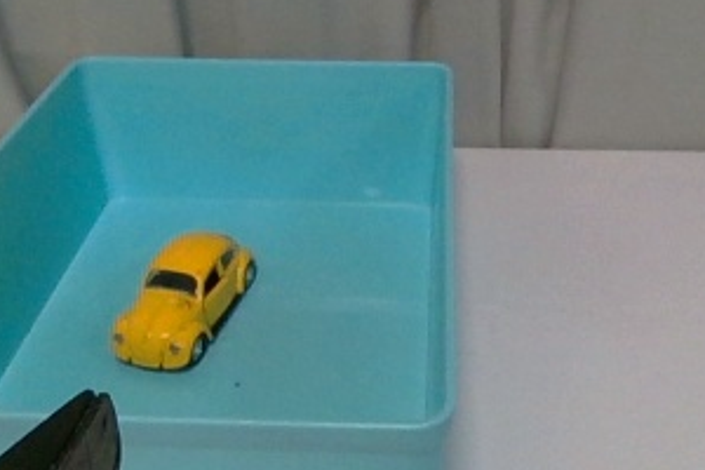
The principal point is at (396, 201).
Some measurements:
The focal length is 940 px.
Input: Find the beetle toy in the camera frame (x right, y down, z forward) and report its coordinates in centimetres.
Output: (-10.8, 4.8, 47.2)
